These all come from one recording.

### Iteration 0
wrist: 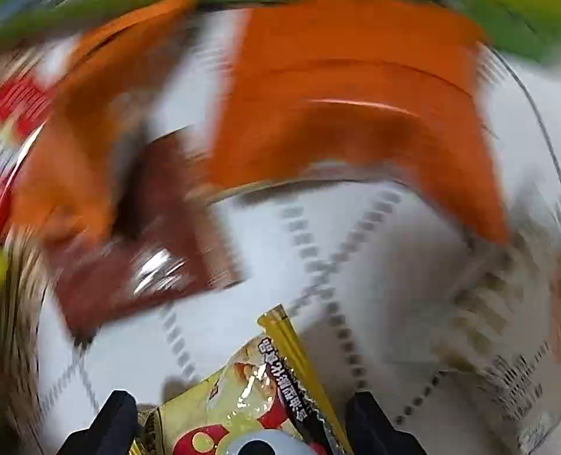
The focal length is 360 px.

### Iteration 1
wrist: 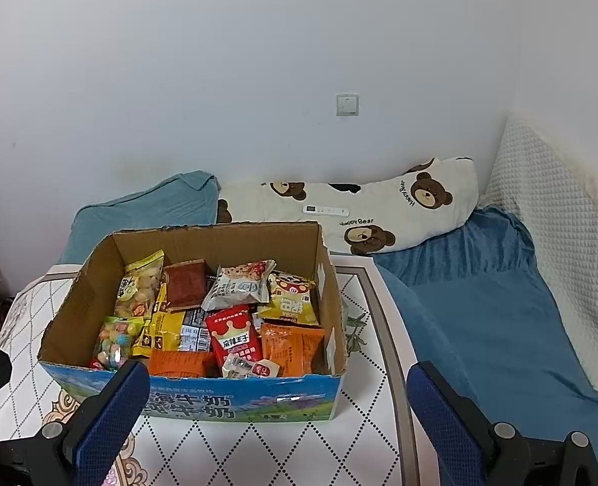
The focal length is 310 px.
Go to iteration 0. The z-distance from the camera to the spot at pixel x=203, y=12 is 14.8 centimeters.
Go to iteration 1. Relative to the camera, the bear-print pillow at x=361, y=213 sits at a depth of 111.0 centimeters.
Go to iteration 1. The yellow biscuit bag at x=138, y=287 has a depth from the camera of 41.1 centimeters.
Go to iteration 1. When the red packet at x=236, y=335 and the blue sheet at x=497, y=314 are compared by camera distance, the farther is the blue sheet.
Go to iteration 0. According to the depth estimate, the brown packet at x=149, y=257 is 12.7 centimeters from the camera.
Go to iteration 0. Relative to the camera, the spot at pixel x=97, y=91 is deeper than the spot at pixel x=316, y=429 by 5.5 centimeters.
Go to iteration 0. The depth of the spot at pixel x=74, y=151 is 13.0 centimeters.
